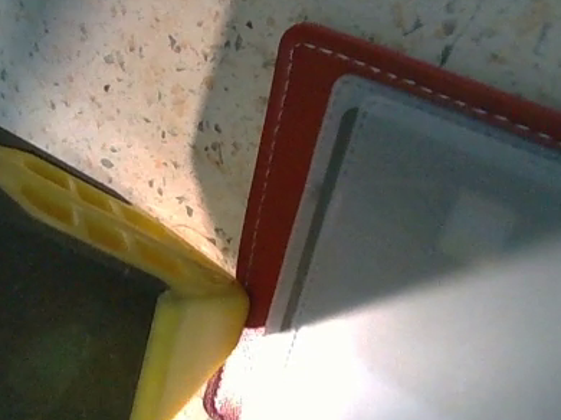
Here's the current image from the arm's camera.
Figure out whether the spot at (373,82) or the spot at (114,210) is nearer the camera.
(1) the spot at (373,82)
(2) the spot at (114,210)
(1) the spot at (373,82)
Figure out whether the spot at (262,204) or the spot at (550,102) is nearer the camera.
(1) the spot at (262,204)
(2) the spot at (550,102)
(2) the spot at (550,102)
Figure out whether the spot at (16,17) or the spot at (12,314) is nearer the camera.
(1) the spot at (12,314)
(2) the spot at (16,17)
(1) the spot at (12,314)
